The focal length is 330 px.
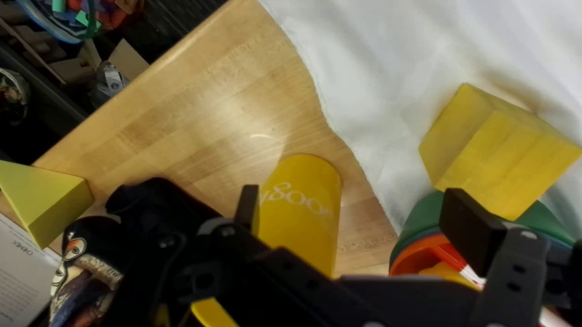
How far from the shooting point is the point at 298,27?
21.1 centimetres

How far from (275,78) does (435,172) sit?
124 mm

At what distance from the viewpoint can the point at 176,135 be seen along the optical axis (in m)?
0.29

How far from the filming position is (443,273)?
24.6cm

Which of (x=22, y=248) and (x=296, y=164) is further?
(x=22, y=248)

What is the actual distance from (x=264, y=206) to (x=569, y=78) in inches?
7.39

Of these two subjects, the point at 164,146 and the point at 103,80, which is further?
the point at 103,80

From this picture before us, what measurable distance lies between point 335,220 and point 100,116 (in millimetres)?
236

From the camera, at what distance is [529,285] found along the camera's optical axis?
0.09 meters

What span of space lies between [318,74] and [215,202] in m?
0.17

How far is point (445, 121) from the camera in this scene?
0.20 meters

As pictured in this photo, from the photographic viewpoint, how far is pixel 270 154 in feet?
0.91

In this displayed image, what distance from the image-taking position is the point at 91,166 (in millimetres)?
351

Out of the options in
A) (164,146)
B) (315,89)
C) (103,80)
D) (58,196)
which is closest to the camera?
(315,89)

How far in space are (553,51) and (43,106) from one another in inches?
50.89

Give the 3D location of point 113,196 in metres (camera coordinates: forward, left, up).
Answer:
(0.353, 0.188, -0.035)

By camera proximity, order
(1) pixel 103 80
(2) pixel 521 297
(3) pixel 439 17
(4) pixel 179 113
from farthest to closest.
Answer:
(1) pixel 103 80 > (4) pixel 179 113 > (3) pixel 439 17 > (2) pixel 521 297

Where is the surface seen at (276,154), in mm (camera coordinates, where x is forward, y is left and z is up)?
(276, 12, 7)

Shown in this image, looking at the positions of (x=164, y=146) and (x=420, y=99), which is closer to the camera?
(x=420, y=99)

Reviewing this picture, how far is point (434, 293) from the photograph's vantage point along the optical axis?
3.52 inches

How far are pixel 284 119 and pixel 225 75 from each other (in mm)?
54

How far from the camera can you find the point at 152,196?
0.31 m

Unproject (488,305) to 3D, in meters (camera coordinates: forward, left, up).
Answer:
(0.075, -0.044, -0.032)
